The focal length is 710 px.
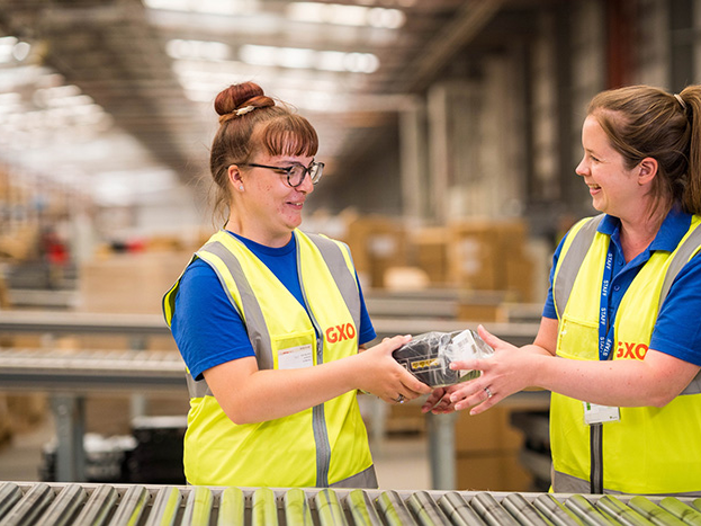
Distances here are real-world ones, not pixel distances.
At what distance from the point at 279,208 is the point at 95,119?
18.0 meters

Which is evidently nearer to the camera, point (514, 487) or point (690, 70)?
point (514, 487)

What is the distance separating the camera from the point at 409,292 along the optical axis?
701 cm

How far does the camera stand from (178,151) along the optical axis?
25624 mm

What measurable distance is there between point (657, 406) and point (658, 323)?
6.7 inches

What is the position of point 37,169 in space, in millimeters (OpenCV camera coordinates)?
(-10564, -3154, 23963)

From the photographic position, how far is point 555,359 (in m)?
1.47

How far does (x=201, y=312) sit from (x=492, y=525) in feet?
2.29

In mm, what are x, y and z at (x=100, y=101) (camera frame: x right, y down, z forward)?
(-5661, -3647, 16076)

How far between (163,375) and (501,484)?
2.00 metres

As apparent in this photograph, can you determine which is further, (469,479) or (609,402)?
(469,479)

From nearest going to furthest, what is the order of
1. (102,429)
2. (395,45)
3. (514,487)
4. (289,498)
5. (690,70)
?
(289,498), (514,487), (102,429), (690,70), (395,45)

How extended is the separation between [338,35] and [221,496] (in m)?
11.7

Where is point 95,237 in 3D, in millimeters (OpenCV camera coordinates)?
(-4406, -447, 12237)

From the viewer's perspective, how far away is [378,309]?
6148 mm

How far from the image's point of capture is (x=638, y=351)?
1527mm

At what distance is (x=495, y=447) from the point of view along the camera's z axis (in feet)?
12.9

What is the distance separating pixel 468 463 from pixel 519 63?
1287 cm

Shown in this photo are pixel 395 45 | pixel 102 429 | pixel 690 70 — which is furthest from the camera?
pixel 395 45

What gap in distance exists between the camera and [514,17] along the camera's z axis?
46.6ft

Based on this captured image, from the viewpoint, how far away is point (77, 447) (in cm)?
336

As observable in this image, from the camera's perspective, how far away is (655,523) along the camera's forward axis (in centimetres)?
126

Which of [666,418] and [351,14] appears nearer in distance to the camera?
[666,418]
